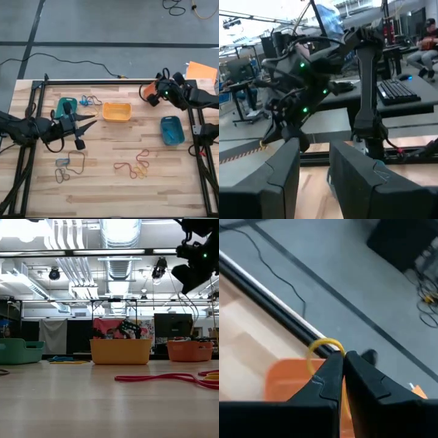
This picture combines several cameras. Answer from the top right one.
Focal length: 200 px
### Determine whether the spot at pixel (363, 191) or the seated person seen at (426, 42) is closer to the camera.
spot at pixel (363, 191)

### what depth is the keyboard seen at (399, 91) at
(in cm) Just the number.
107.0

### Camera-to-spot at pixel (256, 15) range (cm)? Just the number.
452.2

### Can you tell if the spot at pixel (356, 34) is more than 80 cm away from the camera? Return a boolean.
false

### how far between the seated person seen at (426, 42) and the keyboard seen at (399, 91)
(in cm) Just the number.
432.4

